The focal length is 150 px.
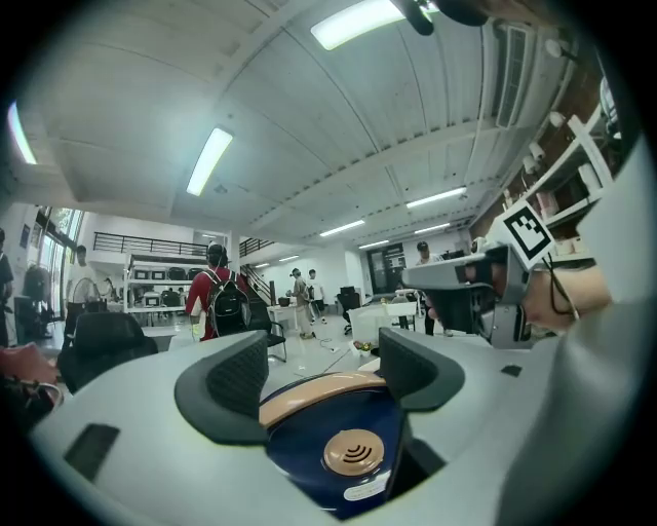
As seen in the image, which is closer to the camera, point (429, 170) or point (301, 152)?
point (301, 152)

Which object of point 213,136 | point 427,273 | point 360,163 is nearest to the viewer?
point 427,273

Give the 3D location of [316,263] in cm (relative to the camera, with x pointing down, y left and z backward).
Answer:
(16.5, 34.1, -510.5)

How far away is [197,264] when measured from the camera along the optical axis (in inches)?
95.59

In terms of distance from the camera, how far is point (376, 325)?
156.8 cm

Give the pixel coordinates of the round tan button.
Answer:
(354, 453)

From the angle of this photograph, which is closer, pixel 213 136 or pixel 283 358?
pixel 213 136

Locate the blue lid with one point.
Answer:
(308,453)

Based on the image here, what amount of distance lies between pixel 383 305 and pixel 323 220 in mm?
2919

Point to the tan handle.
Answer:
(313, 391)

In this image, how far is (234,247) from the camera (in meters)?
3.318

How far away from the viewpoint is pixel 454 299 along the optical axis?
0.153 m

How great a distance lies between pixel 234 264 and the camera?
10.522ft

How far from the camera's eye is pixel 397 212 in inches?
152.14

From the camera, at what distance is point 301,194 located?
2.717 metres

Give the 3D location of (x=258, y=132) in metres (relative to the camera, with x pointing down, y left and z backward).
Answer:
(-1.412, 0.766, -1.358)

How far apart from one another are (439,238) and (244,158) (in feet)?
18.669

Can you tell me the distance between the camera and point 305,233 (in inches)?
190.17

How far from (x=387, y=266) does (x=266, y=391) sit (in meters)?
4.696

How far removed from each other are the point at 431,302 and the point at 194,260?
340.4 centimetres
